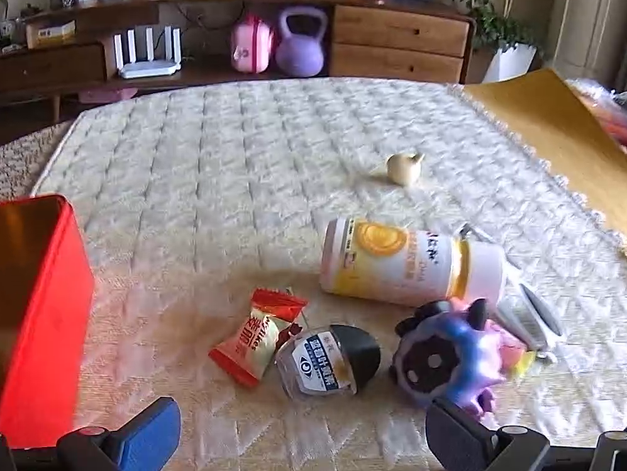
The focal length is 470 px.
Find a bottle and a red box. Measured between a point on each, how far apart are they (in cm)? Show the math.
Bottle: pixel (397, 266), depth ~ 25.7 cm
Red box: pixel (13, 260), depth ~ 27.1 cm
Gap across the image ~ 24.5 cm
Depth gap = 27.1 - 25.7 = 1.4 cm
Distance = sqrt(gap across the image**2 + depth gap**2) = sqrt(24.5**2 + 1.4**2) = 24.5 cm
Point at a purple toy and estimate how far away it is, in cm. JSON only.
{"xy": [446, 356], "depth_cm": 20.0}
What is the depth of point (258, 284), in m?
0.294
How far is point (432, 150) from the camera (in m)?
0.462
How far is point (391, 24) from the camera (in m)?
1.458
